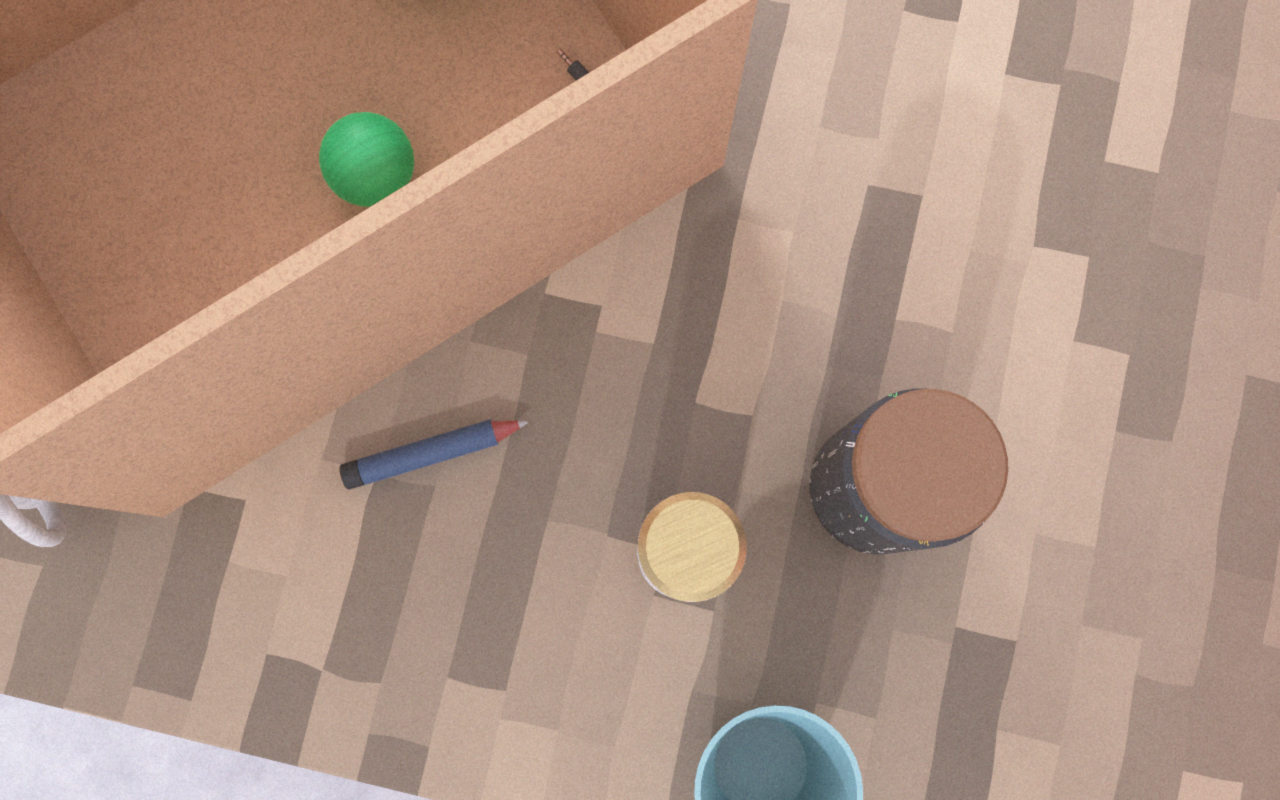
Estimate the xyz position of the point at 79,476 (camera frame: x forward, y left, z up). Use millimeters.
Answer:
(573, 266, -36)

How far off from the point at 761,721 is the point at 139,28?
573 mm

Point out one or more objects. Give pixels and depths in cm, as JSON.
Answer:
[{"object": "ball", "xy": [365, 158], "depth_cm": 69.3}, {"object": "marker", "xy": [426, 452], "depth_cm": 70.8}]

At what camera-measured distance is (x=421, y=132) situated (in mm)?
751

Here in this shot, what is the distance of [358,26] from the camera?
0.76 meters

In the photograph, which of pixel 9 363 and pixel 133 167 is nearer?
pixel 9 363

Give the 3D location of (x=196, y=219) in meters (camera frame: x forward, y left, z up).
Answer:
(0.743, 0.273, 0.111)

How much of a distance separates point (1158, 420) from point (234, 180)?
582mm

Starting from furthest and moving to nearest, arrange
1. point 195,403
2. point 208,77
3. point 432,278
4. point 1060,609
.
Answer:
1. point 208,77
2. point 1060,609
3. point 432,278
4. point 195,403

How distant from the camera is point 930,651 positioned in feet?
2.32

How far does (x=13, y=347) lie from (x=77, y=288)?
0.12m

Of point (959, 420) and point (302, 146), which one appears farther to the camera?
point (302, 146)

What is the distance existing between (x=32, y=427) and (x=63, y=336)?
229 millimetres

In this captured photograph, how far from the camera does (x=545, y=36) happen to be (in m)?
0.76

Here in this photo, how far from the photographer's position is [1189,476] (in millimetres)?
723

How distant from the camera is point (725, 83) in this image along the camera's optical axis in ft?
2.02

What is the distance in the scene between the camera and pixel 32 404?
1.976ft

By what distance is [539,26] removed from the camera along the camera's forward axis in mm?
762
